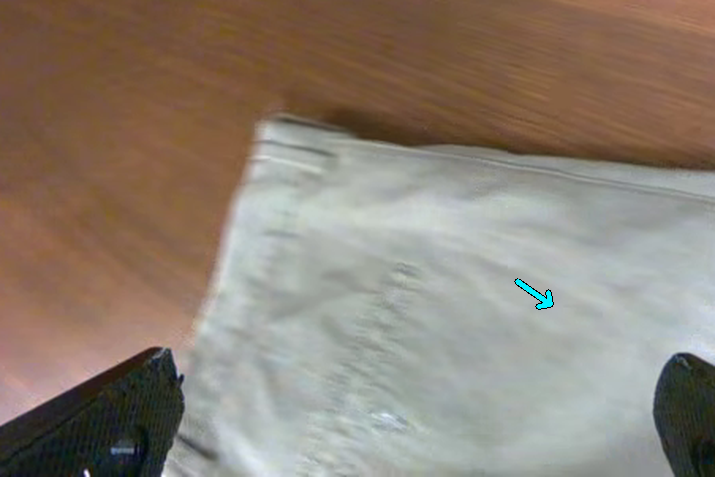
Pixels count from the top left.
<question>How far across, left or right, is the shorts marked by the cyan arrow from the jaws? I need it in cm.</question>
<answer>Roughly 6.6 centimeters to the right.</answer>
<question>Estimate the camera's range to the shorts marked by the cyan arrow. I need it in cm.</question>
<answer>The depth is 26.1 centimeters.</answer>
